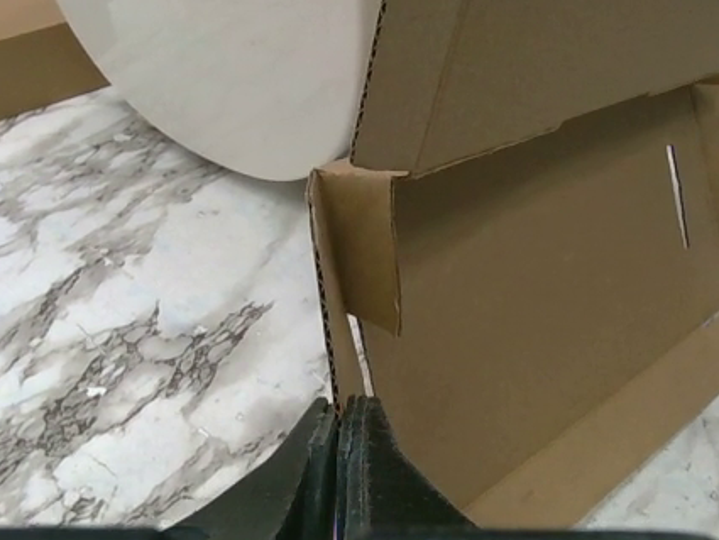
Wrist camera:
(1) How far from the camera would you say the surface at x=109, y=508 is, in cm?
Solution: 26.0 centimeters
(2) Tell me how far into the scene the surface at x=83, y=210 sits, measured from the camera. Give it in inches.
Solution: 15.5 inches
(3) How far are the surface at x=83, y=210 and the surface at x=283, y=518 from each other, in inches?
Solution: 14.0 inches
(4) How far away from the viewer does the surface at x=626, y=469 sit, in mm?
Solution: 260 millimeters
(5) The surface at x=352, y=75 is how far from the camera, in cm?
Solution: 29.1 centimeters
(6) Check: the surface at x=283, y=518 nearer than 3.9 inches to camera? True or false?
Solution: True
